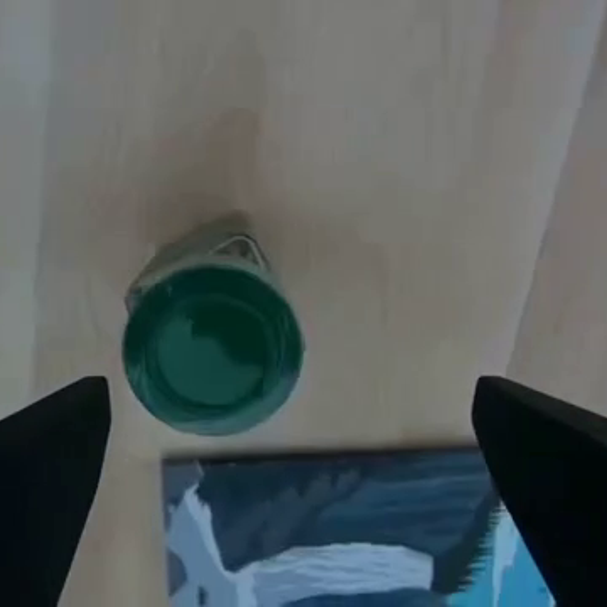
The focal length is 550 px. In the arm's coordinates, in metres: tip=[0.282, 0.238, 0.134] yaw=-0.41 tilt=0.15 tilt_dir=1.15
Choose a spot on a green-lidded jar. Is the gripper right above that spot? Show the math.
Green-lidded jar: pixel (211, 346)
Where the gripper would land: (286, 367)
Offset right in the picture ≈ -0.017 m
Offset up in the picture ≈ 0.005 m
Picture right, in the arm's axes = (cos(yaw), sin(yaw)) = (cos(-0.41), sin(-0.41)) = (0.917, -0.399)
Picture up, in the arm's axes = (-sin(yaw), cos(yaw)) = (0.399, 0.917)
Move = offset right * picture right + offset up * picture up = -0.017 * (0.917, -0.399) + 0.005 * (0.399, 0.917) = (-0.014, 0.011) m
Goal = tip + move = (0.282, 0.238) + (-0.014, 0.011) = (0.268, 0.249) m
Length of the move = sqrt((-0.014)^2 + 0.011^2) = 0.018 m
Lined up (within 0.02 m)? 0.018 < 0.02, so yes
